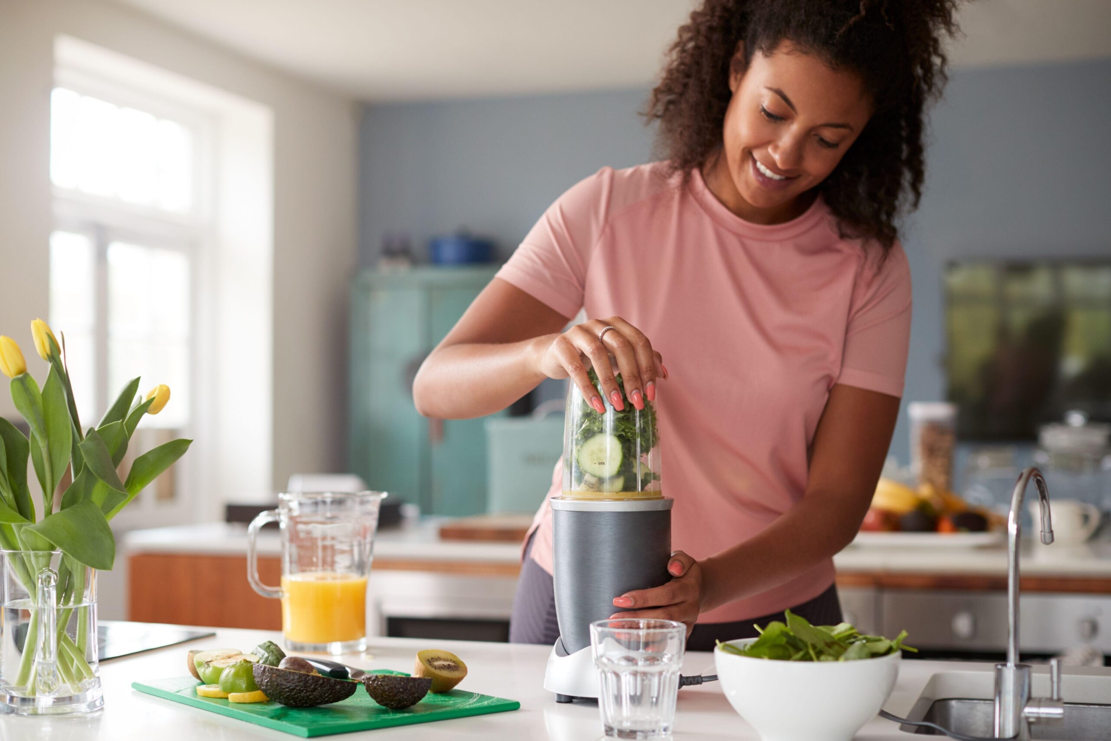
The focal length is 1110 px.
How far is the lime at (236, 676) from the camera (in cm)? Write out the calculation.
Edge pixels: (219, 684), (257, 684)
Physical size across the line of sight ≈ 3.4 cm
Size in pixels = 257 − 219 = 38 px
Depth = focal length × physical size ÷ size in pixels = 1110 × 3.4 ÷ 38 = 99.3 cm
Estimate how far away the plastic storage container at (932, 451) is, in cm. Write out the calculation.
Edge pixels: (936, 401), (936, 487)
Physical size across the line of sight ≈ 24.1 cm
Size in pixels = 487 − 401 = 86 px
Depth = focal length × physical size ÷ size in pixels = 1110 × 24.1 ÷ 86 = 311.1 cm
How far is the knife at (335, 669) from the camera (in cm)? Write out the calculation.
Edge pixels: (305, 659), (366, 672)
Physical size across the line of sight ≈ 6.0 cm
Size in pixels = √((366 − 305)² + (672 − 659)²) = 62 px
Depth = focal length × physical size ÷ size in pixels = 1110 × 6.0 ÷ 62 = 107.4 cm
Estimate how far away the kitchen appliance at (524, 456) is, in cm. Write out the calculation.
Edge pixels: (534, 410), (534, 512)
Physical size across the line of sight ≈ 28.4 cm
Size in pixels = 512 − 410 = 102 px
Depth = focal length × physical size ÷ size in pixels = 1110 × 28.4 ÷ 102 = 309.1 cm
